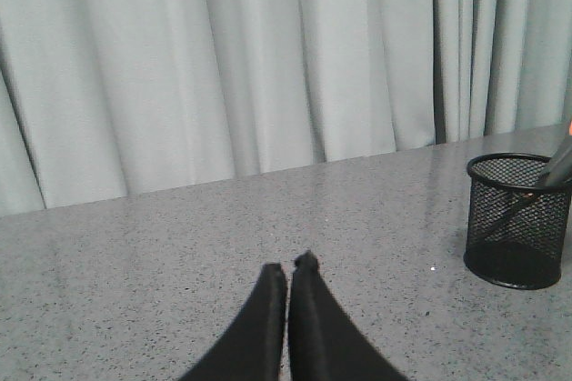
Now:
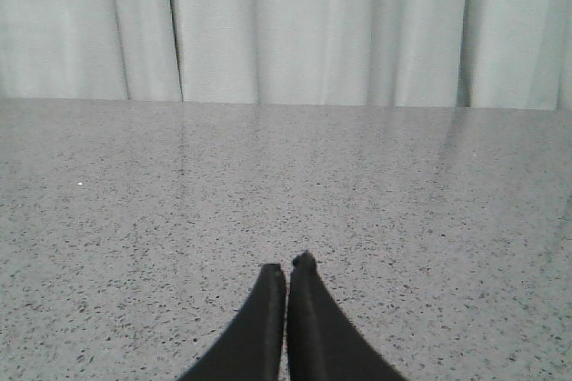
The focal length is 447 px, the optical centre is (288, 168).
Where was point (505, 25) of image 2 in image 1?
[339, 89]
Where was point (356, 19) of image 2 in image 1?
[209, 104]
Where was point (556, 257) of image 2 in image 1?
[388, 322]
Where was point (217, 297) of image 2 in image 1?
out of view
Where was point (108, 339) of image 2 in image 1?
out of view
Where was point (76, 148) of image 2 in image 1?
out of view
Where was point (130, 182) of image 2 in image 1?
out of view
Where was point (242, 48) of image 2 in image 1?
[101, 146]
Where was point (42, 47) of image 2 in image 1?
out of view
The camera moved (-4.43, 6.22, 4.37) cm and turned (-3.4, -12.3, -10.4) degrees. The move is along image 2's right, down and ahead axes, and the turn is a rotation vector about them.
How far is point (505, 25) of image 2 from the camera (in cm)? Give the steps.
Same point in image 1: (339, 89)
Lens distortion: small
With the camera's turn undone = (339, 89) rotated by (3.4, 12.3, 10.4) degrees = (458, 77)
Disparity in y = 77 − 25 = 52 px
Pixels from centre = 77 − 168 = -91 px
Depth = (focal length × move down − pixels from centre × move ahead) / disparity = (447 × 6.22 − (-91) × 4.37) / 52 = (2780.34 − (-397.67)) / 52 = 3178.01 / 52 = 61.1 cm
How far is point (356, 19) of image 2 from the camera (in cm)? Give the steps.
Same point in image 1: (209, 104)
Lens distortion: small
With the camera's turn undone = (209, 104) rotated by (3.4, 12.3, 10.4) degrees = (320, 73)
Disparity in y = 73 − 19 = 54 px
Pixels from centre = 73 − 168 = -95 px
Depth = (focal length × move down − pixels from centre × move ahead) / disparity = (447 × 6.22 − (-95) × 4.37) / 54 = (2780.34 − (-415.15)) / 54 = 3195.49 / 54 = 59.2 cm
